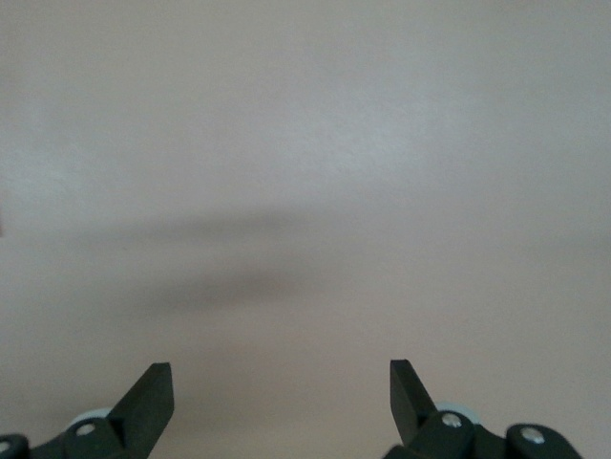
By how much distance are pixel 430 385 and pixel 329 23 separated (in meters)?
0.551

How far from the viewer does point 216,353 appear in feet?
1.843

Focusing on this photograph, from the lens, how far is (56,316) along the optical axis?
0.551m

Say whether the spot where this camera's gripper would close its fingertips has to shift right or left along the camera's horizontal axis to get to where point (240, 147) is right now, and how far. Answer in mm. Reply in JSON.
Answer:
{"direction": "left", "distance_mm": 84}

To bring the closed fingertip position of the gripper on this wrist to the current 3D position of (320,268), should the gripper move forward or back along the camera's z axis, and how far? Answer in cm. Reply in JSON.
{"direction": "forward", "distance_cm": 38.1}

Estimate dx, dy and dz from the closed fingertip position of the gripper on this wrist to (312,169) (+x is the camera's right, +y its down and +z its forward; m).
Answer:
(0.017, -0.146, 0.360)

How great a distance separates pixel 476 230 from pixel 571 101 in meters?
0.220

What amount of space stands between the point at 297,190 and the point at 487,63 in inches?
12.41

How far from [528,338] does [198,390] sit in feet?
1.694

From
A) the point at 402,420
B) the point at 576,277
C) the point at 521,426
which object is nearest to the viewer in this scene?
the point at 521,426

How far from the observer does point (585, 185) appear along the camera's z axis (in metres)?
0.530

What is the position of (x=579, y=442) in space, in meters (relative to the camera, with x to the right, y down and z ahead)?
(0.437, 0.339, 0.590)

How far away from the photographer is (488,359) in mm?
568

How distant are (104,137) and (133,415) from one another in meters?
0.499

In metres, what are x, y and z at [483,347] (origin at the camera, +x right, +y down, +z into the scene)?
(0.270, 0.179, 0.565)

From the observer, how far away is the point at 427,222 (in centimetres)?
53.7

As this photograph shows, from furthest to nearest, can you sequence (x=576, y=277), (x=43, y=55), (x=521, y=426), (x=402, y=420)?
1. (x=576, y=277)
2. (x=43, y=55)
3. (x=402, y=420)
4. (x=521, y=426)

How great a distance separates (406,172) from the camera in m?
0.526

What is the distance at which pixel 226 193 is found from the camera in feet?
1.733

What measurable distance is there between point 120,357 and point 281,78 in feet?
1.561

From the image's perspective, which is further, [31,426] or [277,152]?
[31,426]

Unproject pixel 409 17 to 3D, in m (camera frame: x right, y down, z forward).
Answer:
(0.137, -0.288, 0.495)

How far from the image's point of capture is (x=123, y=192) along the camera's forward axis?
1.727 ft

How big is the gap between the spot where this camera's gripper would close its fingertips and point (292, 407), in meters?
0.466

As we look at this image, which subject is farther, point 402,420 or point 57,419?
point 57,419

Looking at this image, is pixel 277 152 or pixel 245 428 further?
pixel 245 428

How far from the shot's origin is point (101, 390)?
1.864 feet
